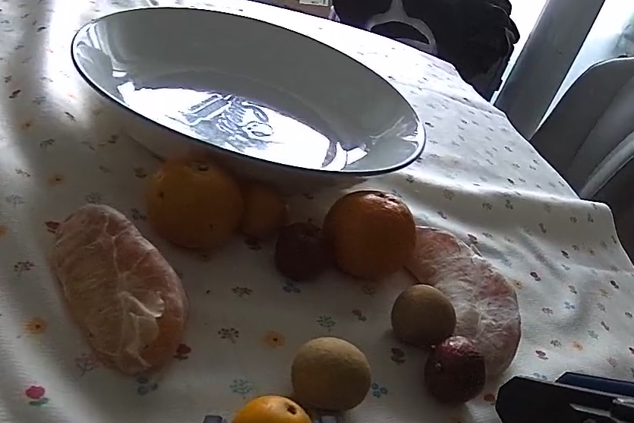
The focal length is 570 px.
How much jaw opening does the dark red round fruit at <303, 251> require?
Around 2.4 centimetres, I'd say.

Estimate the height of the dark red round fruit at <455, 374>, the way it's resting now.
It's 2.1 centimetres tall.

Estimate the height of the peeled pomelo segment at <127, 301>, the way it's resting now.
It's 2.0 centimetres tall.

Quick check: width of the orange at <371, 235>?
roughly 4.0 centimetres

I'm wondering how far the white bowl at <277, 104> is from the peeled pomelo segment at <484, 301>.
~18.8 centimetres

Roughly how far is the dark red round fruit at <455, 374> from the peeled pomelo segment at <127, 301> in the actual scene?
Around 12.3 centimetres.

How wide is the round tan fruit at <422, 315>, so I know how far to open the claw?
2.7 centimetres wide.

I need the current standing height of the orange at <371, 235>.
Its top is 3.4 centimetres up.

